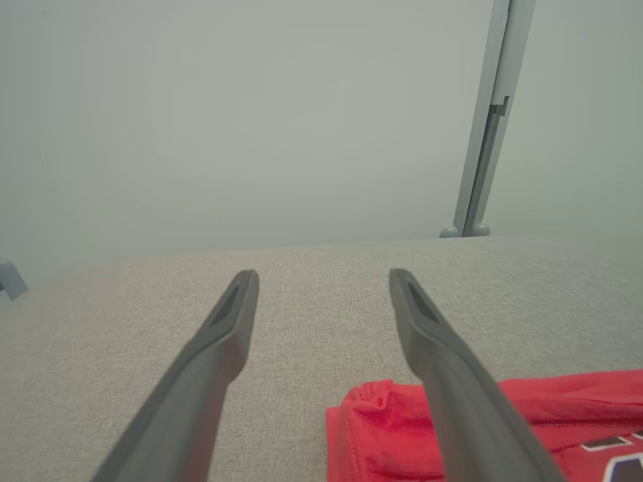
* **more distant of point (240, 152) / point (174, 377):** Point (240, 152)
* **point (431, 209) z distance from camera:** 70 cm
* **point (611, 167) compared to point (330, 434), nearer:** Point (330, 434)
